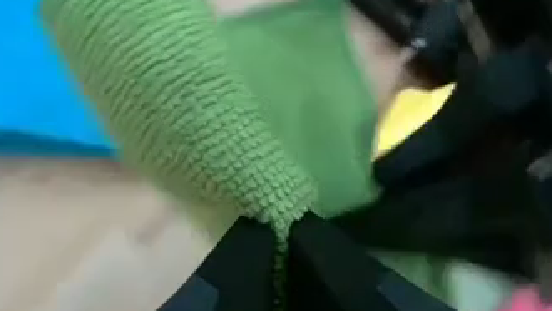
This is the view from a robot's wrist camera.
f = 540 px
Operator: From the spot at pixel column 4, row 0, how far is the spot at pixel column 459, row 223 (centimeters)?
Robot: 27.8 cm
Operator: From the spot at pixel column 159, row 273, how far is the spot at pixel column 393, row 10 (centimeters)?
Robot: 34.9 cm
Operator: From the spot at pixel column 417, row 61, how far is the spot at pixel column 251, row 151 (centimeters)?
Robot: 44.8 cm
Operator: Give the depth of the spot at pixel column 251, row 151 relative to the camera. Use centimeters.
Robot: 10.4 cm
